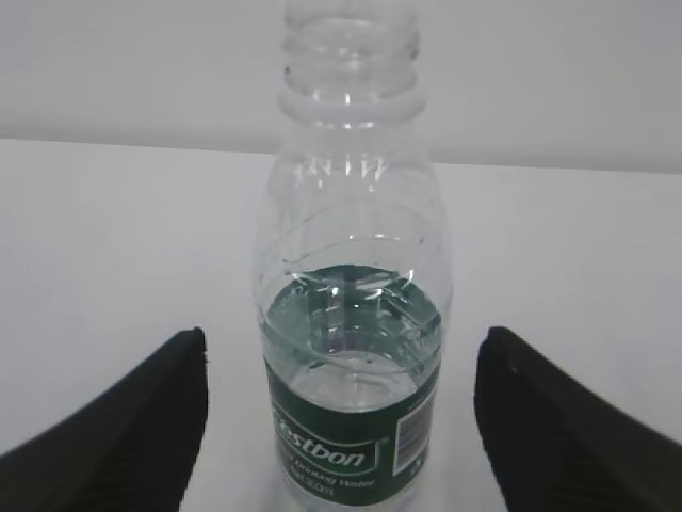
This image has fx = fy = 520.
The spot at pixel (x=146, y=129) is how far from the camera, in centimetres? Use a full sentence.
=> In this image, the depth of the spot at pixel (x=146, y=129) is roughly 45.4 cm.
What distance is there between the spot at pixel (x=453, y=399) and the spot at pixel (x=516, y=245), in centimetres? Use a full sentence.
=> A string stretched from the spot at pixel (x=453, y=399) to the spot at pixel (x=516, y=245) would measure 12.1 cm.
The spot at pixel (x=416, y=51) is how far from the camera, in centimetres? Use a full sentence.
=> The distance from the camera to the spot at pixel (x=416, y=51) is 38.6 cm.
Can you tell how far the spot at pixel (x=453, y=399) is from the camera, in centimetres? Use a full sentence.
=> The camera sees the spot at pixel (x=453, y=399) at a depth of 23.3 cm.
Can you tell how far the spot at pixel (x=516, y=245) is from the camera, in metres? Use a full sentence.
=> The spot at pixel (x=516, y=245) lies at roughly 0.317 m from the camera.
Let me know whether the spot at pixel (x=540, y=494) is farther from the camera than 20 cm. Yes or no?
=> no
